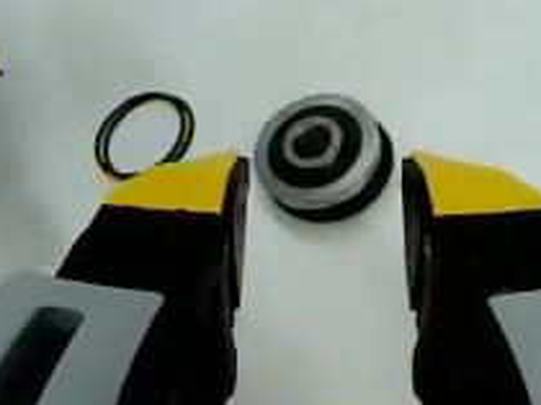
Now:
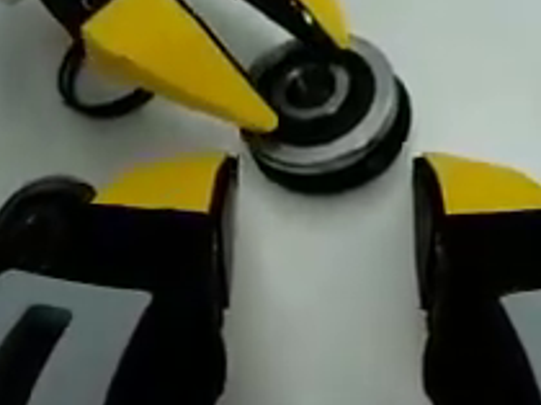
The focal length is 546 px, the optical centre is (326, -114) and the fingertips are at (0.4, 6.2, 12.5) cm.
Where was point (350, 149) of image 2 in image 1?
[346, 187]
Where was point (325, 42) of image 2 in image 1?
[320, 104]
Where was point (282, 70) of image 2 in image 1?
[288, 127]
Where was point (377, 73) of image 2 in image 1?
[362, 124]
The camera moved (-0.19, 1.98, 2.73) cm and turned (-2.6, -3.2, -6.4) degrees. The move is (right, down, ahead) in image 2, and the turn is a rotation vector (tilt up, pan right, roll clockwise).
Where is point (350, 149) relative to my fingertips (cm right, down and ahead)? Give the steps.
Same point in image 1: (346, 187)
Lens distortion: too large to triangulate
Depth ≈ 11.6 cm
Right of the camera ≈ 0.6 cm
Down from the camera ≈ 6.1 cm
Offset = (right, down, depth) − fingertips = (0.6, 6.1, 11.6) − (0.4, 6.2, 12.5) = (0.2, -0.1, -0.9) cm
Is that point where the fingertips would close? yes
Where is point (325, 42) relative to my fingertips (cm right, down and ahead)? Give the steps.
Same point in image 1: (320, 104)
Lens distortion: too large to triangulate
Depth ≈ 13.5 cm
Right of the camera = (x − centre x) × depth ÷ focal length = (325 − 326) × 13.5 ÷ 546 = 0.0 cm
Down from the camera = (y − centre y) × depth ÷ focal length = (42 − (-114)) × 13.5 ÷ 546 = 3.9 cm
Offset = (right, down, depth) − fingertips = (0.0, 3.9, 13.5) − (0.4, 6.2, 12.5) = (-0.4, -2.3, 1.0) cm
Is that point where the fingertips would close? no
